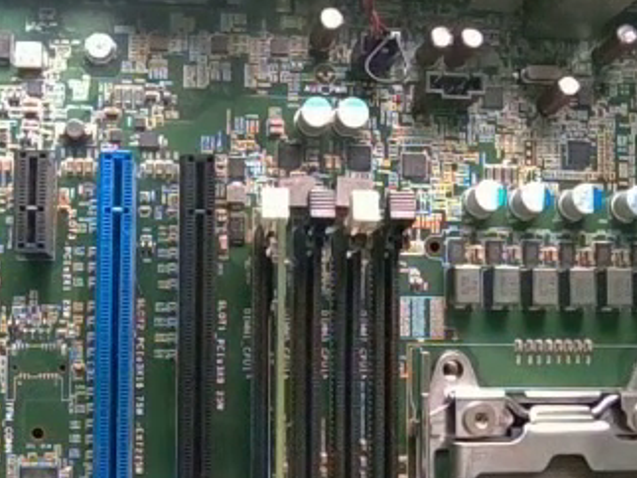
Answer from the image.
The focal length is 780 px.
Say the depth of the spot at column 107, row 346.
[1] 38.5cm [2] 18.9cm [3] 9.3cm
2
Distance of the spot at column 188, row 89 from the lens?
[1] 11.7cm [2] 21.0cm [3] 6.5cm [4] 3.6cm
2
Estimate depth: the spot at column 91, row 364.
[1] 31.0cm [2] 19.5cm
2
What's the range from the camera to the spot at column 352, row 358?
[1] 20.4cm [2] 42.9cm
1
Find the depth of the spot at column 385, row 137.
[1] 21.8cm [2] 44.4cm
1
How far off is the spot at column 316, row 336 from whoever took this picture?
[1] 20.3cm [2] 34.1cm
1
